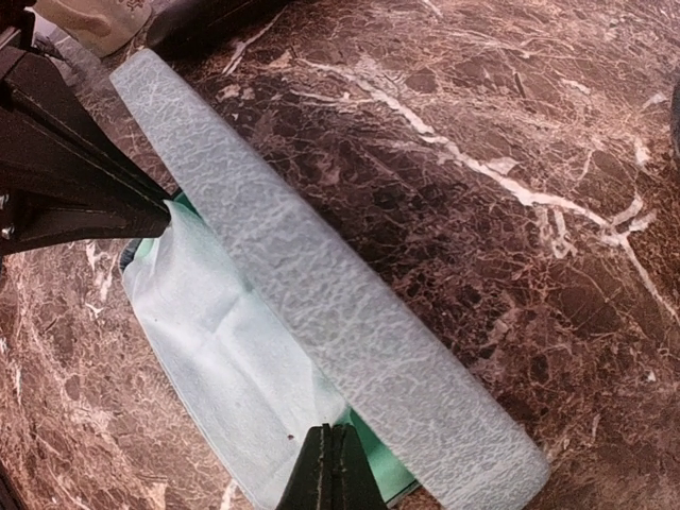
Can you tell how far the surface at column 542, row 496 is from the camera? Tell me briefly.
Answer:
From the lens, the surface at column 542, row 496 is about 100 mm away.
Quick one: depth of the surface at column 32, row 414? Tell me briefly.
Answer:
The surface at column 32, row 414 is at a depth of 176 mm.
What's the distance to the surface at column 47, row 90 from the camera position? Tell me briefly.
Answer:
The distance between the lens and the surface at column 47, row 90 is 85 mm.
